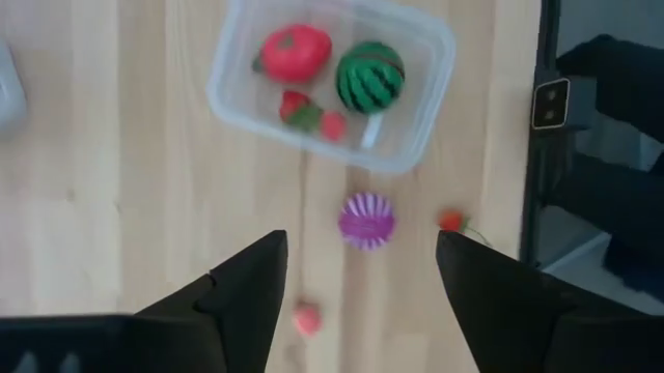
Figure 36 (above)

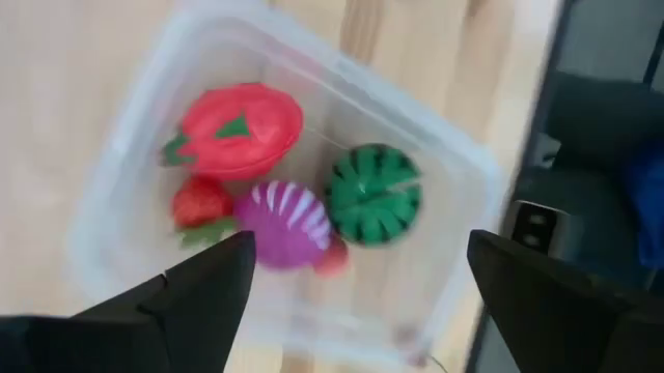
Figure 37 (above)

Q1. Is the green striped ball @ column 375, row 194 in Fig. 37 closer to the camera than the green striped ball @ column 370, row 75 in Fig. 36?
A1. yes

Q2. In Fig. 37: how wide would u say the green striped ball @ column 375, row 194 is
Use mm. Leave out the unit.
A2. 57

